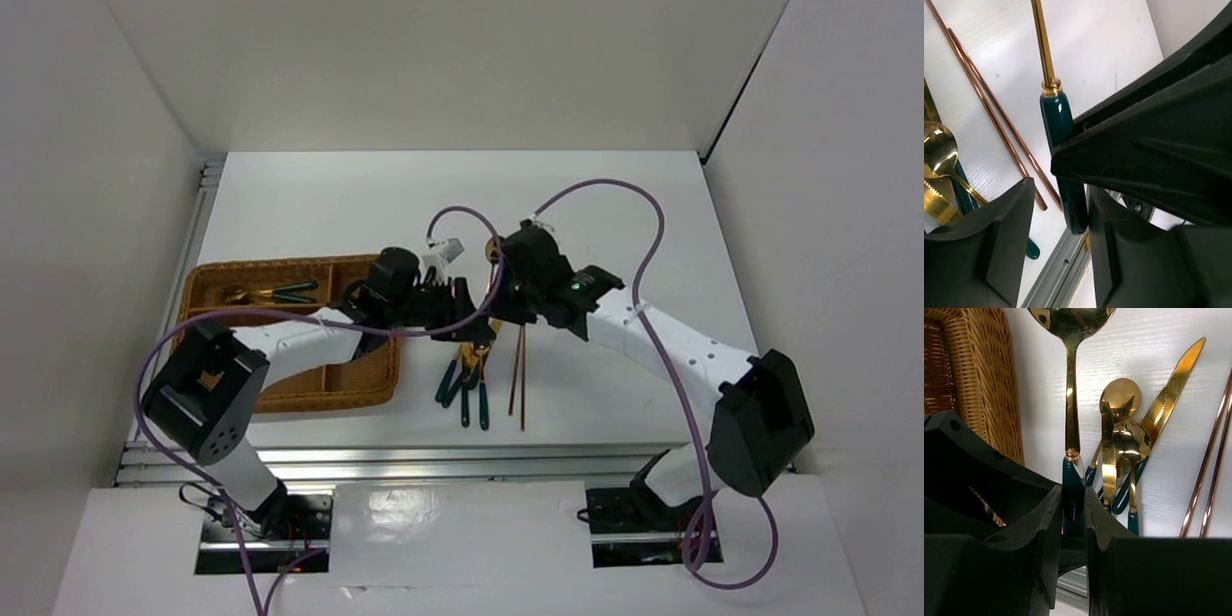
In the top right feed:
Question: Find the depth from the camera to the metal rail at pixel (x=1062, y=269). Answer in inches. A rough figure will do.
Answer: It's about 13 inches away.

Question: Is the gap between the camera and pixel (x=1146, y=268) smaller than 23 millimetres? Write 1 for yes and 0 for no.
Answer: 0

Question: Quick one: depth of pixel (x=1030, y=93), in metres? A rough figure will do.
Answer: Roughly 0.28 metres from the viewpoint.

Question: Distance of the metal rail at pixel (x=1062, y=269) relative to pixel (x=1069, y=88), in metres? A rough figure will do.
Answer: approx 0.24 metres

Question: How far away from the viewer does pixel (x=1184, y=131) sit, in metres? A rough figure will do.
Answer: 0.09 metres or so.

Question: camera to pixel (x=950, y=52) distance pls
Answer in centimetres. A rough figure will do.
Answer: Maybe 21 centimetres.

